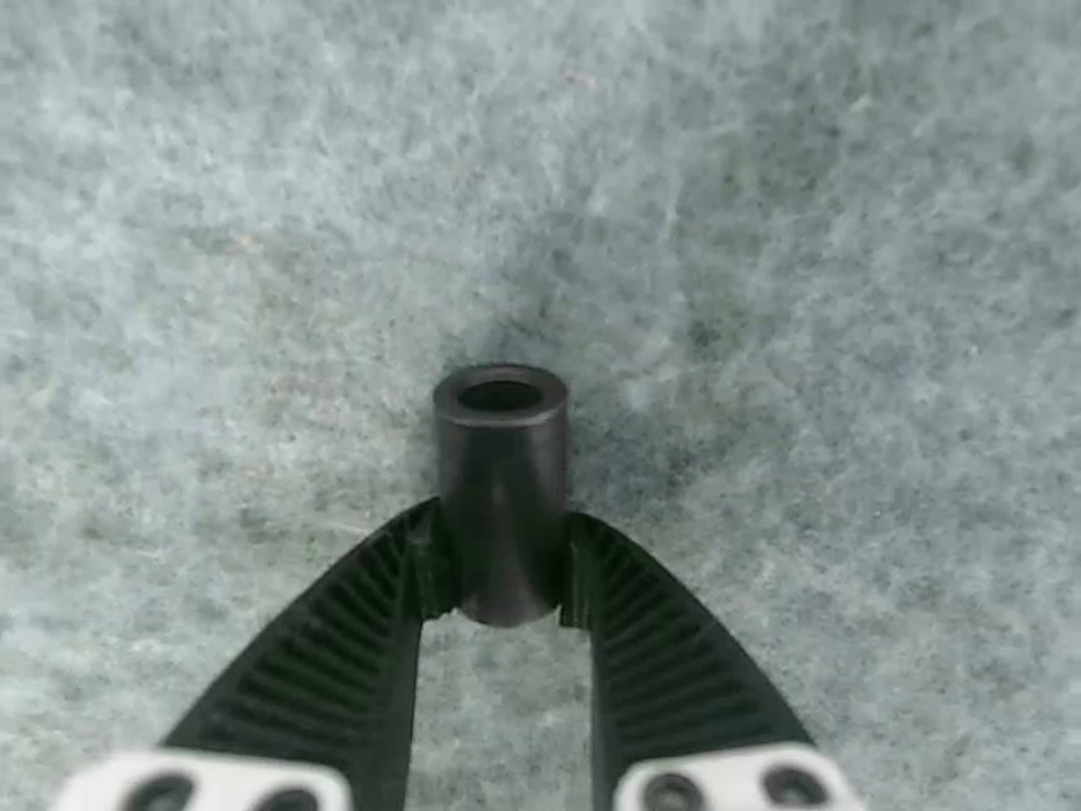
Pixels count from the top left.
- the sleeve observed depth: 0.103 m.
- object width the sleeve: 0.019 m.
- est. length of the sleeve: 0.039 m.
